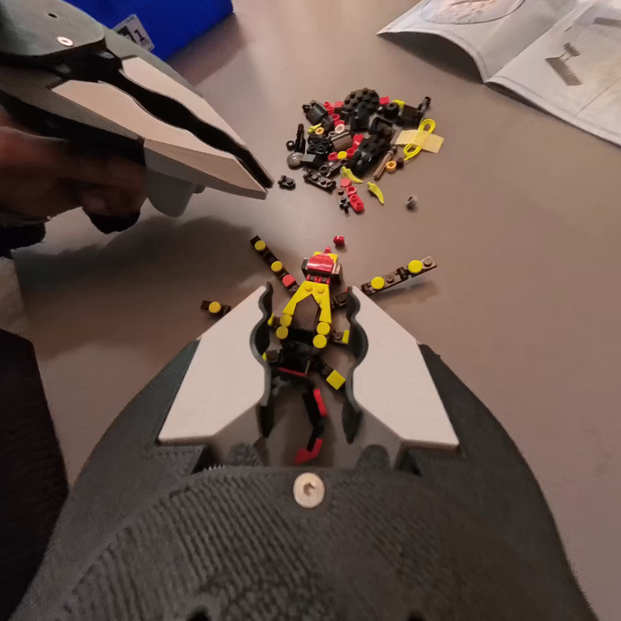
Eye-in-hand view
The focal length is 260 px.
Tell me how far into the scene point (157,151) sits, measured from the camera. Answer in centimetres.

12.9

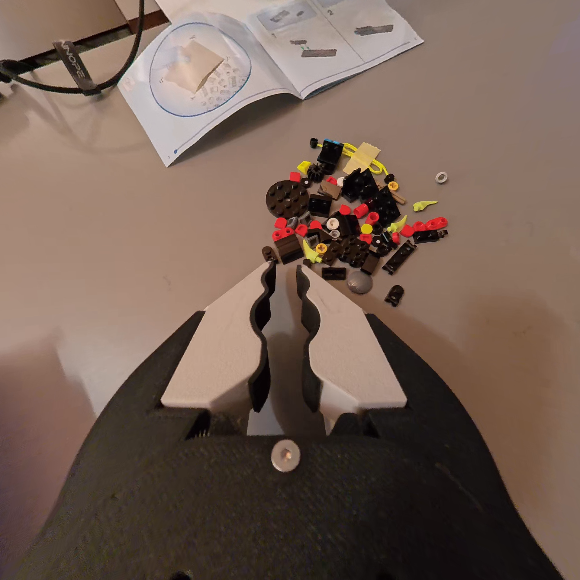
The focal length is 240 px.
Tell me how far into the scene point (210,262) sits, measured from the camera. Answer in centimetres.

17.0

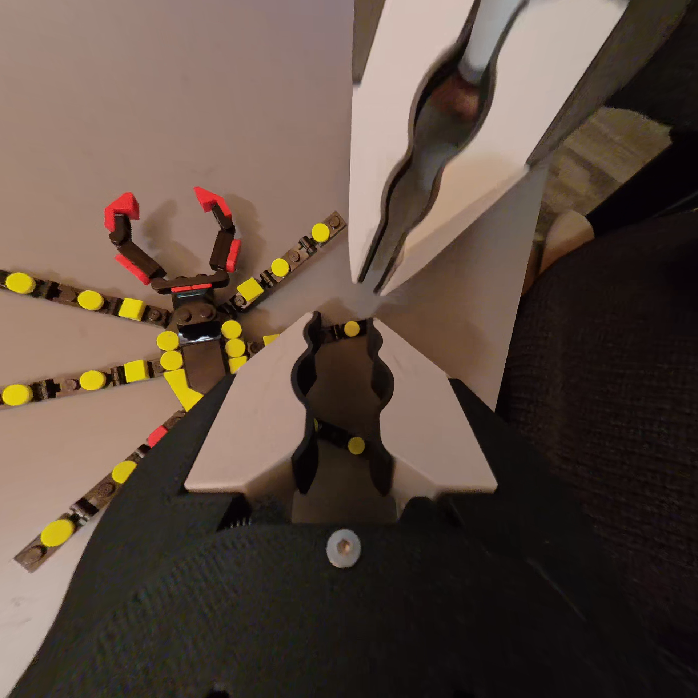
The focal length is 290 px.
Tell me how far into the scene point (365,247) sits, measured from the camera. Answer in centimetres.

11.3

